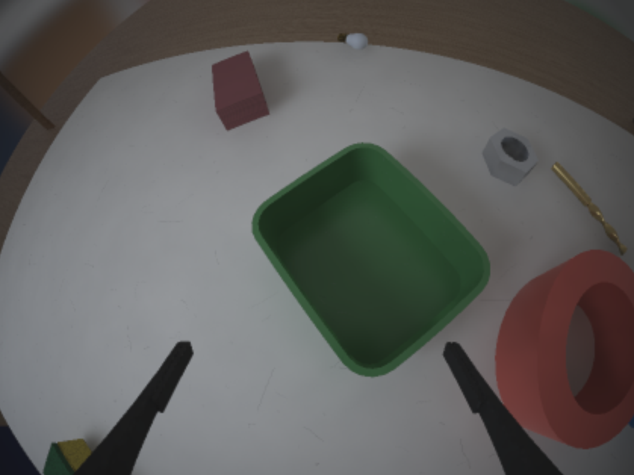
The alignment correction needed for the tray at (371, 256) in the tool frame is 1.3 in right and 0.1 in up.
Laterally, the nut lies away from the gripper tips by 6.2 in right.
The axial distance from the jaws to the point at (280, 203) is 3.4 in.
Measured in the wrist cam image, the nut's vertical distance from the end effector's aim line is 3.2 in up.
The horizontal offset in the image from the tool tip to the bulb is 1.5 in right.
